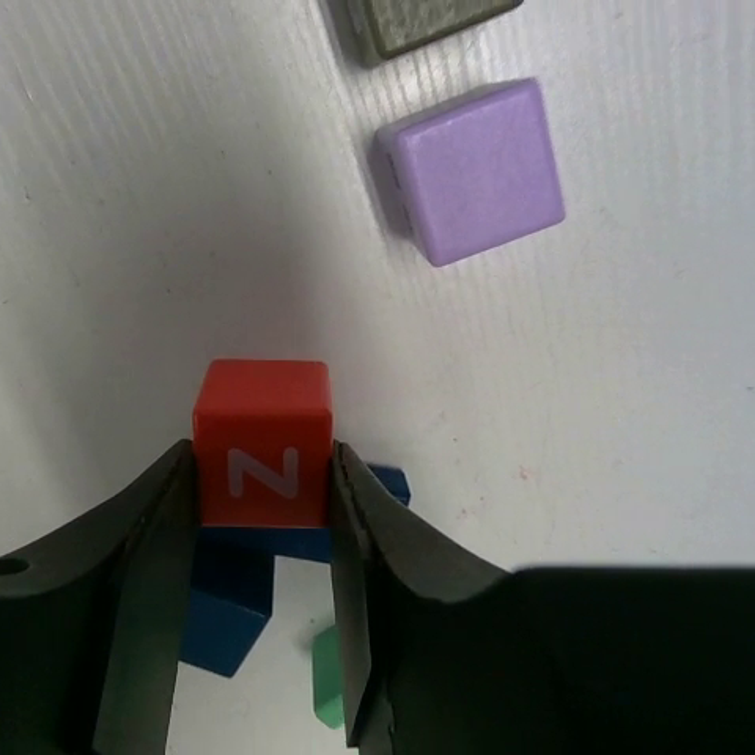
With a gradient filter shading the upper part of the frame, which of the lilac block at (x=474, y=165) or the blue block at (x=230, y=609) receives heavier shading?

the lilac block

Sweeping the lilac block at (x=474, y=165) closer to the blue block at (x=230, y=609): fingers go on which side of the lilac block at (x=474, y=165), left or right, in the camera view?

right

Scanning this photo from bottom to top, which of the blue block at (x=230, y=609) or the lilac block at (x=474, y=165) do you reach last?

the lilac block

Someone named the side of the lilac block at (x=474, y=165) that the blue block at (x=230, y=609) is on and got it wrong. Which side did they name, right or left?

right

